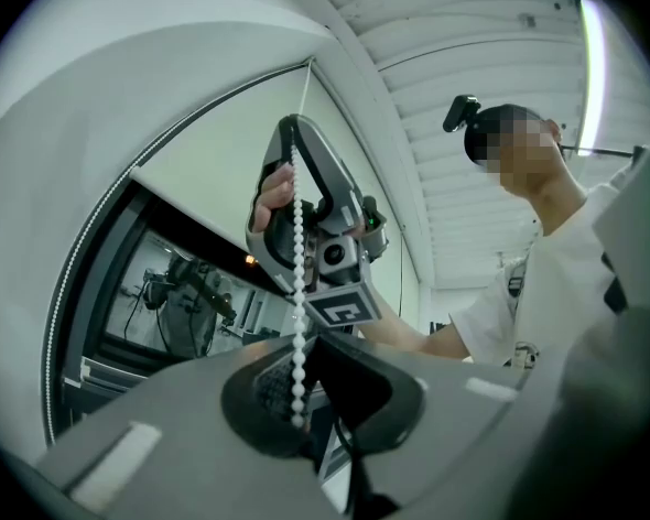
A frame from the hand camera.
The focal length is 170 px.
<question>For the spot at [339, 184] and the spot at [439, 263], whose distance to the camera is larger?
A) the spot at [439, 263]
B) the spot at [339, 184]</question>
<answer>A</answer>
<question>what depth is the spot at [262, 193] at
A) 20.0 cm
B) 10.9 cm</question>
<answer>B</answer>
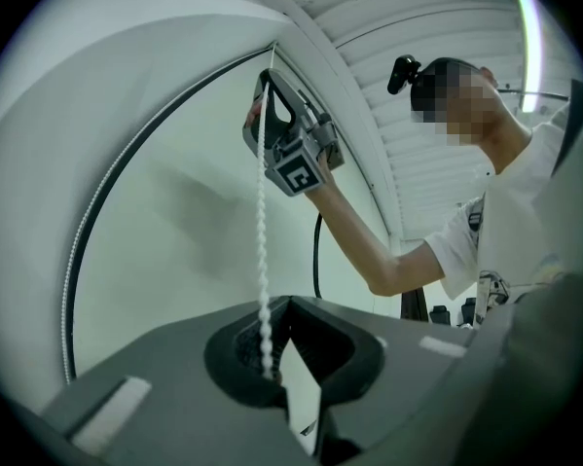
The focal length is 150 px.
<question>For the spot at [209, 255] and the spot at [376, 127], whose distance to the camera is larger?
A) the spot at [209, 255]
B) the spot at [376, 127]</question>
<answer>B</answer>
<question>what depth is the spot at [348, 136] at
A) 181.0 cm
B) 309.4 cm
C) 62.0 cm
D) 105.9 cm</question>
<answer>D</answer>
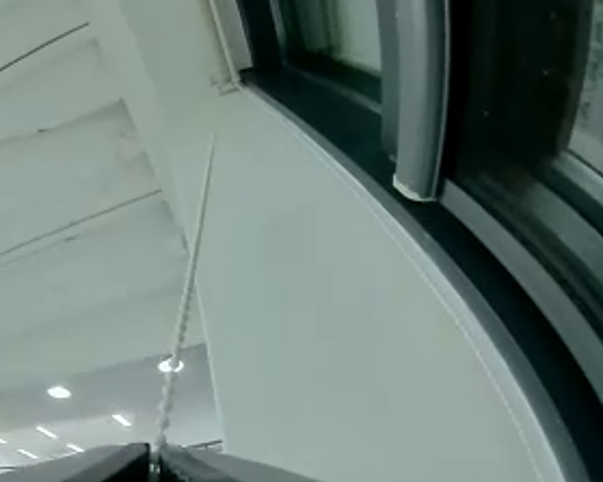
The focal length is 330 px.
<question>For the spot at [243, 433] and the spot at [359, 137], whose distance to the camera is larger?
A) the spot at [243, 433]
B) the spot at [359, 137]</question>
<answer>B</answer>
<question>what depth is the spot at [355, 128] at
A) 5.0 cm
B) 10.8 cm
C) 23.3 cm
D) 50.4 cm</question>
<answer>D</answer>
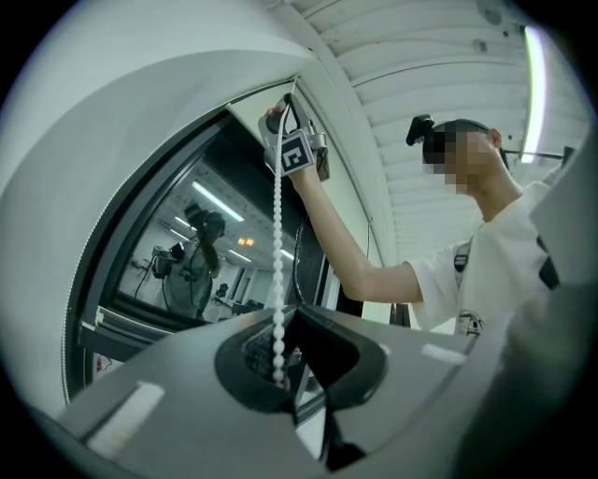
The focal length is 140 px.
<question>For the spot at [386, 260] and the spot at [420, 178], whose distance to the camera is larger?
A) the spot at [420, 178]
B) the spot at [386, 260]</question>
<answer>B</answer>
<question>what depth is the spot at [311, 155] at
A) 28.7 cm
B) 18.7 cm
C) 44.2 cm</question>
<answer>B</answer>
